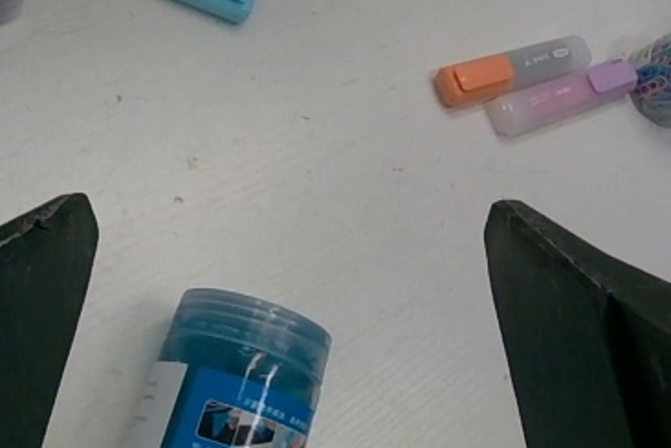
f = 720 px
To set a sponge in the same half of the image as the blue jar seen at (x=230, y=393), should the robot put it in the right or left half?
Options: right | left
left
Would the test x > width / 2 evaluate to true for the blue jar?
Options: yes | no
no
